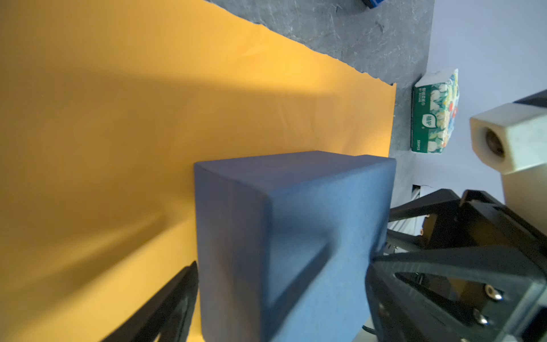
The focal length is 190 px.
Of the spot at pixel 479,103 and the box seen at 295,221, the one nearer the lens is the box seen at 295,221.
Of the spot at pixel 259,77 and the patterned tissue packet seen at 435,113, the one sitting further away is the patterned tissue packet seen at 435,113.
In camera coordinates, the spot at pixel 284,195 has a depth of 7.3 cm.
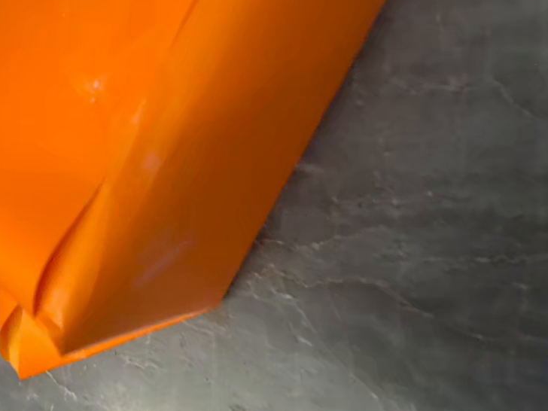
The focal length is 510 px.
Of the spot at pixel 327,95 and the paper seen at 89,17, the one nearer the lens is the paper seen at 89,17.
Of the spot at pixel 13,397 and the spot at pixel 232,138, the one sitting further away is the spot at pixel 13,397.
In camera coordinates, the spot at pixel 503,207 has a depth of 15.5 cm.
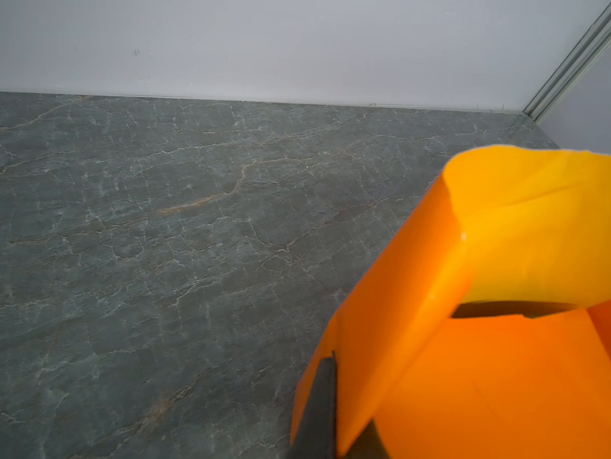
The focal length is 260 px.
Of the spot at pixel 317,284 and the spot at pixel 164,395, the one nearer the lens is the spot at pixel 164,395.
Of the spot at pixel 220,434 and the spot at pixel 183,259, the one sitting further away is the spot at pixel 183,259.
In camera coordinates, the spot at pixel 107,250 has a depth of 25.5 cm.
